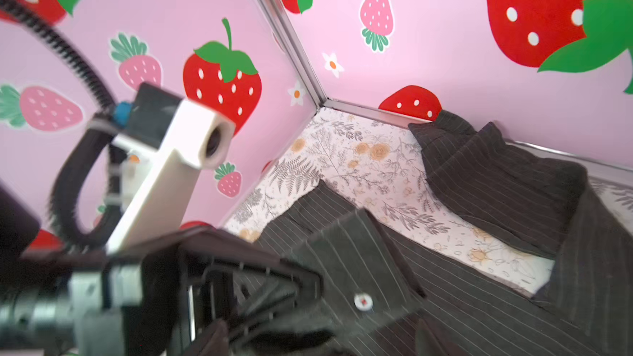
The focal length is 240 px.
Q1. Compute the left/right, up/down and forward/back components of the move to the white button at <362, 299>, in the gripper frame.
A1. right by 1.0 inches; down by 1.1 inches; forward by 1.6 inches

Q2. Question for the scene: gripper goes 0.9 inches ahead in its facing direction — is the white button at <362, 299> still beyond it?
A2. yep

